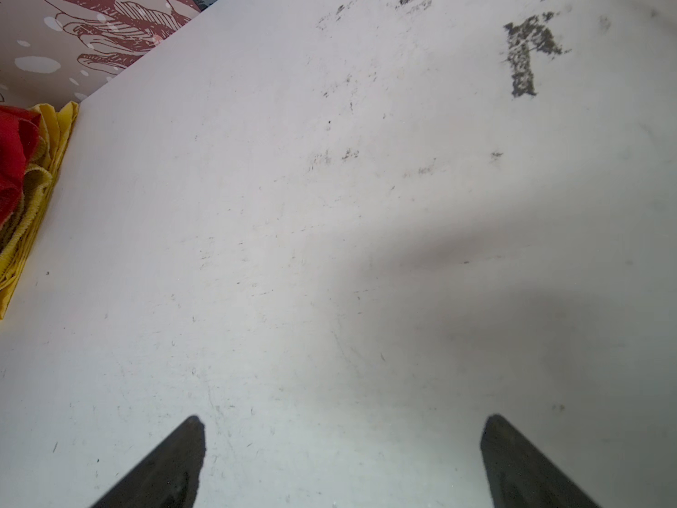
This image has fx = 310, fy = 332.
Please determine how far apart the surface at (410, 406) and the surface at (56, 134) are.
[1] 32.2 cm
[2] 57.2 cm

2

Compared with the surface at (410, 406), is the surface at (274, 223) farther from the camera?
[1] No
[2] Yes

2

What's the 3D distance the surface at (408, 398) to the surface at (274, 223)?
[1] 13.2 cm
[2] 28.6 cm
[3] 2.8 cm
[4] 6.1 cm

1

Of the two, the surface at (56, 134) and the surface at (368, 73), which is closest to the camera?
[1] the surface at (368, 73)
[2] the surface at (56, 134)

1

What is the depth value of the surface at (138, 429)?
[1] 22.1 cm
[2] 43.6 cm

1

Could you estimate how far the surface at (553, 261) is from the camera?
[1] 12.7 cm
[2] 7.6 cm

1

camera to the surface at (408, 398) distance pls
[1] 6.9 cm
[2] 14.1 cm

2

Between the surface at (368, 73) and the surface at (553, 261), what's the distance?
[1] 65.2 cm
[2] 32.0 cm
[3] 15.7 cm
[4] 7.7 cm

3

